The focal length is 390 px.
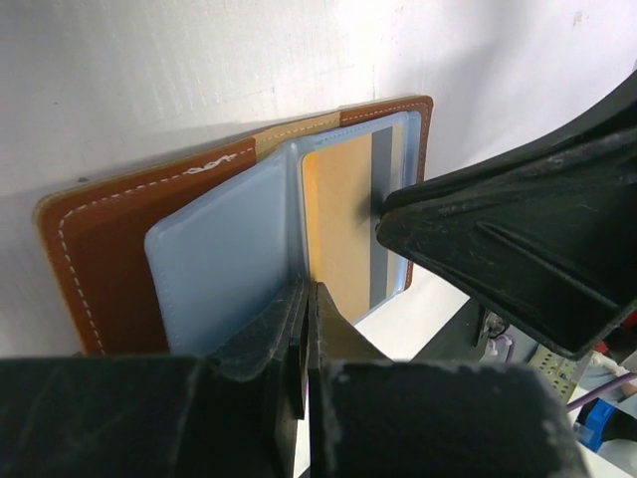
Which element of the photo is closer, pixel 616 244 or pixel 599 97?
pixel 616 244

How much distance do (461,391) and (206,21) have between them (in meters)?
0.10

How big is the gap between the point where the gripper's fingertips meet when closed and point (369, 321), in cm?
8.1

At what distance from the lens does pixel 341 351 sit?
8.0 centimetres

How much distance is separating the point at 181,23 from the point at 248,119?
0.100ft

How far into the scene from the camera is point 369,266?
18.1 cm

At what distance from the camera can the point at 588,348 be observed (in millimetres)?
130

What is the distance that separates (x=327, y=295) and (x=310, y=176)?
0.04 metres

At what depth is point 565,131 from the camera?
0.14 metres

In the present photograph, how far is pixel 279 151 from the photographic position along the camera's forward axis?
4.76 inches

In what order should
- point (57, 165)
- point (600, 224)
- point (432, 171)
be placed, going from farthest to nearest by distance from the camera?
point (432, 171) → point (600, 224) → point (57, 165)

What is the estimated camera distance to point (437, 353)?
0.33 m

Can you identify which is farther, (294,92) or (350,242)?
(350,242)

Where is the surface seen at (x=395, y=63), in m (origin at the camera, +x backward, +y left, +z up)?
(-0.154, -0.029, 0.071)

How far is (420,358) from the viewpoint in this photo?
0.30 meters

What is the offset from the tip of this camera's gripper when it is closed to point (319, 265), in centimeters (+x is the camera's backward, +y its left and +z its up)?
(-0.2, -0.3, 0.7)

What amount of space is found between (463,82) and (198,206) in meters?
0.16

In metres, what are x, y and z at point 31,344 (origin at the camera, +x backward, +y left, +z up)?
(-0.094, 0.071, -0.025)

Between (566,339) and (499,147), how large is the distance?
0.17m

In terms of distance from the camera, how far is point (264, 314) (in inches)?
4.06

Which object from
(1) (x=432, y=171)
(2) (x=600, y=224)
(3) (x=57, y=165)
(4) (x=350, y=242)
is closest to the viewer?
(3) (x=57, y=165)

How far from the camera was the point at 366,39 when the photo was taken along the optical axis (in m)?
0.14

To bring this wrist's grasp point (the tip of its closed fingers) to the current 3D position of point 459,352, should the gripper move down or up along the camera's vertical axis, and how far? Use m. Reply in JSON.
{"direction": "down", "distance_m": 0.089}

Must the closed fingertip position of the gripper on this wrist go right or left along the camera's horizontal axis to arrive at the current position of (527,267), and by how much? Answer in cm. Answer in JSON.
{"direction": "right", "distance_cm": 7.6}

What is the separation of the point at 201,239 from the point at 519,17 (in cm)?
21.7

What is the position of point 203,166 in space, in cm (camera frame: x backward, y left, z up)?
(-10.6, 3.2, 2.1)

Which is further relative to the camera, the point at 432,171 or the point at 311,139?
the point at 432,171
